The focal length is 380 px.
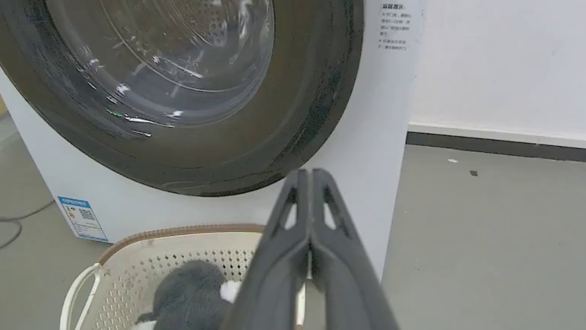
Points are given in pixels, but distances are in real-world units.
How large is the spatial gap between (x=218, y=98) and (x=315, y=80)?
171 millimetres

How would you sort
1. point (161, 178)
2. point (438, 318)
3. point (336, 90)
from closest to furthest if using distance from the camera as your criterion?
point (336, 90), point (161, 178), point (438, 318)

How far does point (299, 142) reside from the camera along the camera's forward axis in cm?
43.9

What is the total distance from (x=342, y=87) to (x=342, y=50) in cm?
3.9

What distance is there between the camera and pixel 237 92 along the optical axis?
1.594 ft

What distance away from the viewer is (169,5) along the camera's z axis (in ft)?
1.537

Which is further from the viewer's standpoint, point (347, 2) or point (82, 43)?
point (82, 43)

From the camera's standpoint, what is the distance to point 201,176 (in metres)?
0.515

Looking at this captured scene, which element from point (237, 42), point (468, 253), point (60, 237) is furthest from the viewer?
point (60, 237)

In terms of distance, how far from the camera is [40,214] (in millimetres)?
870

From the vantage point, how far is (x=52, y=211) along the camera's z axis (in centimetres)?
87.6

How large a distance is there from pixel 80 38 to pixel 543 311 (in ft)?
2.747

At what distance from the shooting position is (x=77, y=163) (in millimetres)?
619

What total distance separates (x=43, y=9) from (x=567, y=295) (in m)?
0.926

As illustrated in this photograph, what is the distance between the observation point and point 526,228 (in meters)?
0.767

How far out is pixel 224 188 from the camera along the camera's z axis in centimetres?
51.2

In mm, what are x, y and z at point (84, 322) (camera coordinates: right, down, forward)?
(-274, 207, 493)

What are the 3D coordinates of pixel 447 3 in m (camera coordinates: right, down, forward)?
(0.339, -0.355, 0.797)

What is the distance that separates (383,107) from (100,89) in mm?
386

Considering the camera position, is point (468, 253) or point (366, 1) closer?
point (366, 1)

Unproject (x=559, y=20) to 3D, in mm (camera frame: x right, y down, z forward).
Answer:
(570, -310, 759)

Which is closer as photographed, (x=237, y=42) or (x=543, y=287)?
(x=237, y=42)

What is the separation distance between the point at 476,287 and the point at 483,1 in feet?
1.939
